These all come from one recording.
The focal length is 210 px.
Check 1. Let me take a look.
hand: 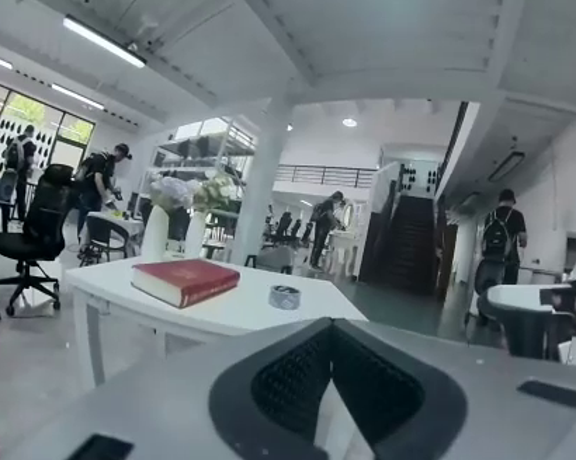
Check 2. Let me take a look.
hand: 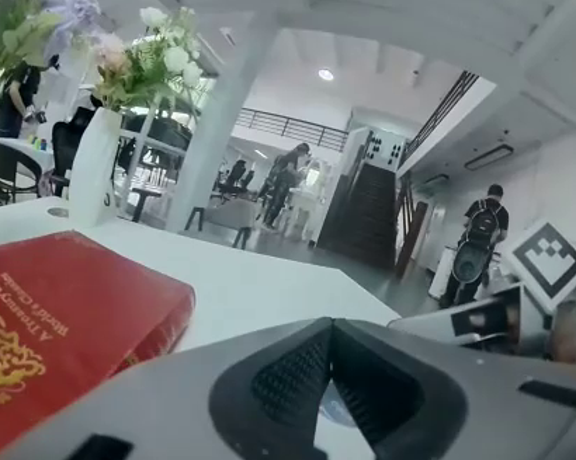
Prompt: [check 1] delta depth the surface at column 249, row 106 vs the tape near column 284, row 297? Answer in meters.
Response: 2.33 m.

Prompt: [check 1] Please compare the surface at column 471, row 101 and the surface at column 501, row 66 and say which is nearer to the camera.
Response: The surface at column 501, row 66.

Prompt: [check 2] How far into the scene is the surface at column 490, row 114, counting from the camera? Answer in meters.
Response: 1.52 m.

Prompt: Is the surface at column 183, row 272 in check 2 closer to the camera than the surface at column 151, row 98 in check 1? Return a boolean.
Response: True

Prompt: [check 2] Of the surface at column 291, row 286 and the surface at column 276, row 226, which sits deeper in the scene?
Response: The surface at column 276, row 226.

